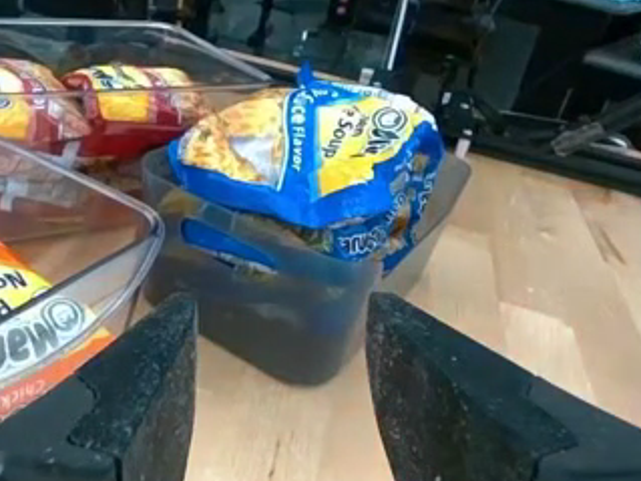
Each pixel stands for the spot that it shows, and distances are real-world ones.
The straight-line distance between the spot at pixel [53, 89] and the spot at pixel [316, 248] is 209mm.
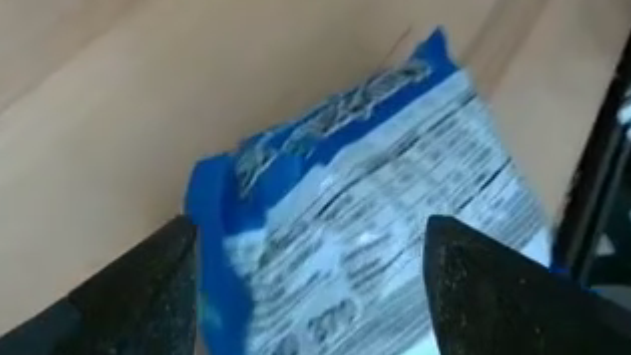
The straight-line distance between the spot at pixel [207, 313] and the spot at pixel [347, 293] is 33mm.
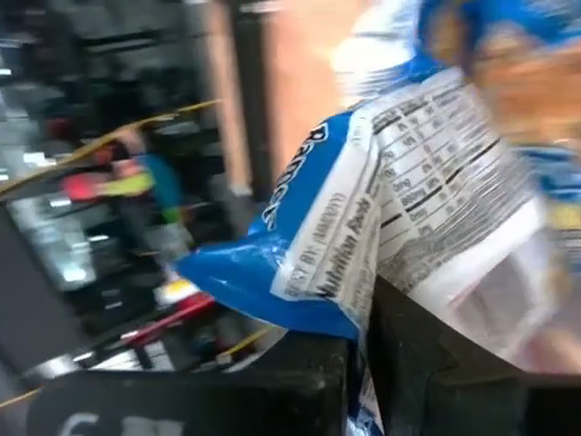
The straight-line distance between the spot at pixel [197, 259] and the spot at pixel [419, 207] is 59mm.
